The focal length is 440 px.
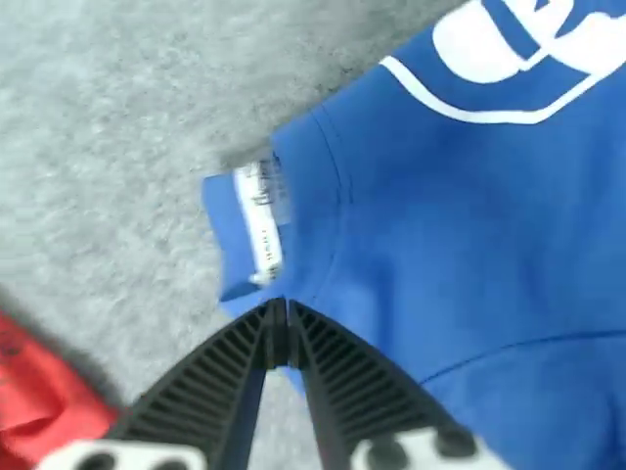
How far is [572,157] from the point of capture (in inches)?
6.93

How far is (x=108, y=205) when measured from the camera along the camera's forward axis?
211 millimetres

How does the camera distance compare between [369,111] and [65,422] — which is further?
[65,422]

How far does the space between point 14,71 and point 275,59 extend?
0.428 ft

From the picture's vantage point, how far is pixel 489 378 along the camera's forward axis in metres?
0.176

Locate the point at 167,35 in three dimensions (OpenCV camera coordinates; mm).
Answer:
(-65, -90, 200)

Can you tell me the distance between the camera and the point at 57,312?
0.220 m

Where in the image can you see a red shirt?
(28,400)

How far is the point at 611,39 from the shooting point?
0.170 metres

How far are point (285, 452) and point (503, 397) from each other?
0.101 m

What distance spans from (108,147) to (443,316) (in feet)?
0.554

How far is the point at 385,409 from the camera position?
0.088m

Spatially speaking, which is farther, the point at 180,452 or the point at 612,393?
the point at 612,393

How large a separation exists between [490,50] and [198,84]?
4.91 inches

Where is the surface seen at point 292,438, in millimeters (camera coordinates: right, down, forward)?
(-9, 94, 206)

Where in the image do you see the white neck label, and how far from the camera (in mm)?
(262,220), 189 mm

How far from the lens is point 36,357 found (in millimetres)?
212

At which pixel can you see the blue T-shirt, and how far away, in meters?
(469,245), 0.174 meters

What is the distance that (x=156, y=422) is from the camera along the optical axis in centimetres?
8.5

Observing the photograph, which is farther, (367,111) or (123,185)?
(123,185)
